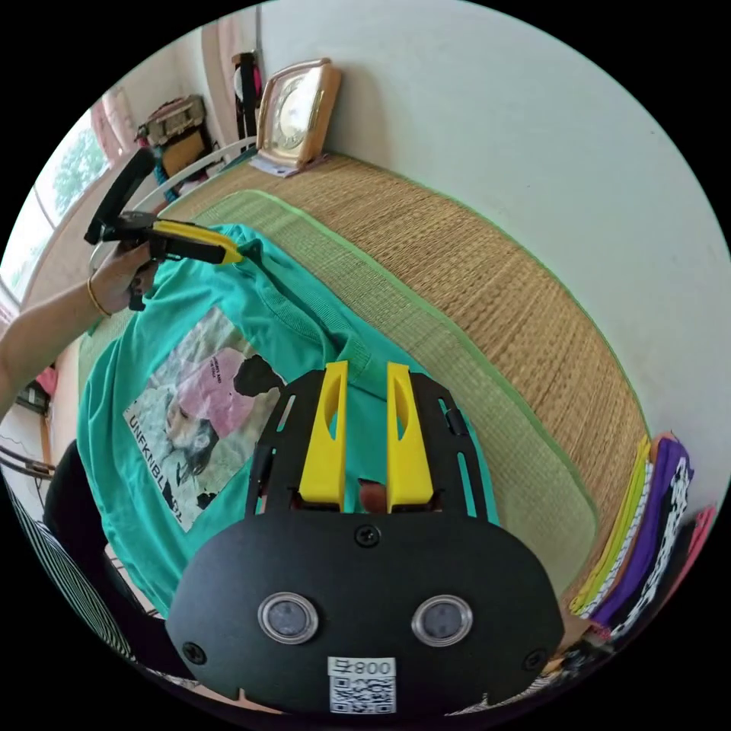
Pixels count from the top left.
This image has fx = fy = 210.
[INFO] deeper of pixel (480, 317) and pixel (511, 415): pixel (480, 317)
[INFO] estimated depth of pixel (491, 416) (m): 0.24
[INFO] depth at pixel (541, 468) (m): 0.21
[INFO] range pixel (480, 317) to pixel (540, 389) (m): 0.14
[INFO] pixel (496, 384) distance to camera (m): 0.25
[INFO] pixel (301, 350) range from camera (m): 0.26
